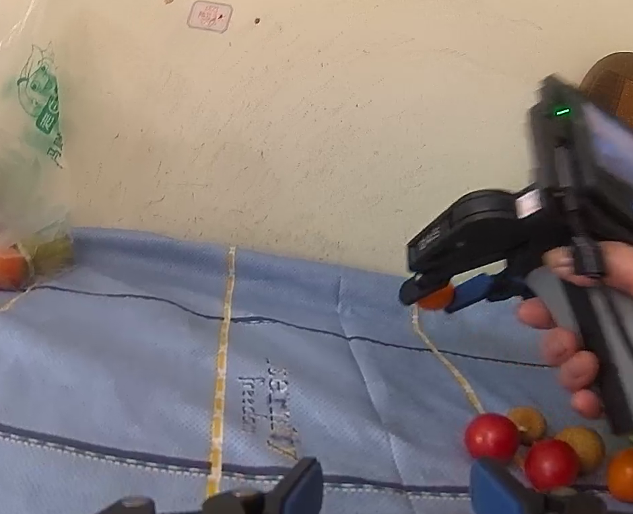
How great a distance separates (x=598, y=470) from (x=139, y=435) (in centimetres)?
24.4

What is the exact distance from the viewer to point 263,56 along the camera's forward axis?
0.393 meters

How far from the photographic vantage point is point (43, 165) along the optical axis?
0.373 m

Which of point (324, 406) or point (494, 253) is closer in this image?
point (494, 253)

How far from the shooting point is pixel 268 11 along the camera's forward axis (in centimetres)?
38.1

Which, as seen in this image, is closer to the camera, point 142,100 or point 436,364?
point 436,364

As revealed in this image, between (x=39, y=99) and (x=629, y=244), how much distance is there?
1.376 ft

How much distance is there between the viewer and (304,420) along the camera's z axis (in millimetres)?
243

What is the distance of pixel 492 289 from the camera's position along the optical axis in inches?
9.84

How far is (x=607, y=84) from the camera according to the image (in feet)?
1.249

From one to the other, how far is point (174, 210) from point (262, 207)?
7.8 centimetres

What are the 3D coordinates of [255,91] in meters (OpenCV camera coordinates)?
(-0.054, -0.138, 0.401)

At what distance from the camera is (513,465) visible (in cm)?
23.1

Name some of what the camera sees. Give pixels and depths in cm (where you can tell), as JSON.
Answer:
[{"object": "blue cloth", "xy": [122, 375], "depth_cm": 24.6}, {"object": "orange tomato", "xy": [437, 297]}]

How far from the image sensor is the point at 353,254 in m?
0.452

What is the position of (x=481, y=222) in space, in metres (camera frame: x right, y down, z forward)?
(0.068, -0.016, 0.202)

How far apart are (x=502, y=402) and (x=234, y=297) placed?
0.697 feet

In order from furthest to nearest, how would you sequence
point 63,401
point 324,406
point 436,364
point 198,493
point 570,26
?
point 570,26 > point 436,364 > point 324,406 > point 63,401 > point 198,493
